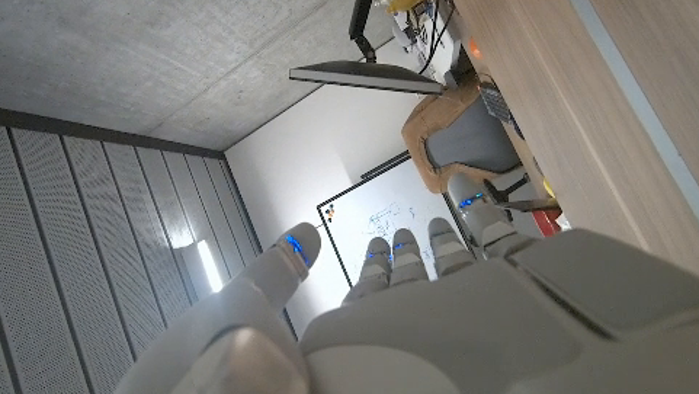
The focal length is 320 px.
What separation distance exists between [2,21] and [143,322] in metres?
1.163

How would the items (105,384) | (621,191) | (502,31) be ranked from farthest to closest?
1. (105,384)
2. (502,31)
3. (621,191)

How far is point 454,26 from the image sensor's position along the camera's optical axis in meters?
1.227

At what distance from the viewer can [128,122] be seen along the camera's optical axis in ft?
5.597

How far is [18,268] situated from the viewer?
1.087m

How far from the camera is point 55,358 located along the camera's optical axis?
3.556ft

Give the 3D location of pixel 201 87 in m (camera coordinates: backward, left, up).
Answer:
(-1.747, 0.833, 0.559)

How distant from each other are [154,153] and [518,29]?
211.9cm

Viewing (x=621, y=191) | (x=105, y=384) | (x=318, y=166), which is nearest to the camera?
(x=621, y=191)

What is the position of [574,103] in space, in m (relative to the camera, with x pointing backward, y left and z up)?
(-0.335, -0.220, 0.084)

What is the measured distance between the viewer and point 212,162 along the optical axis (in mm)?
2431

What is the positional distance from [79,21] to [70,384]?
1193mm

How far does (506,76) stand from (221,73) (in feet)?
5.322

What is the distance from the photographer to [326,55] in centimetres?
209.7

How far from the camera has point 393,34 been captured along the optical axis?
2288mm

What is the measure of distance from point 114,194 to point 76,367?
0.766 meters

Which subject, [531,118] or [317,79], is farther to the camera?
[317,79]

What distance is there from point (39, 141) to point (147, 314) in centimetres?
86.0

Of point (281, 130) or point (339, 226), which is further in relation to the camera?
point (281, 130)

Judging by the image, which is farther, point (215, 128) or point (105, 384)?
point (215, 128)

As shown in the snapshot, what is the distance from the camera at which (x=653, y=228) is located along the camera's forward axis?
1.002 feet

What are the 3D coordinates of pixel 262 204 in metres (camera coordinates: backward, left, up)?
(-2.532, 0.707, -0.054)

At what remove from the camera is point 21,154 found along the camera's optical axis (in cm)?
124.4
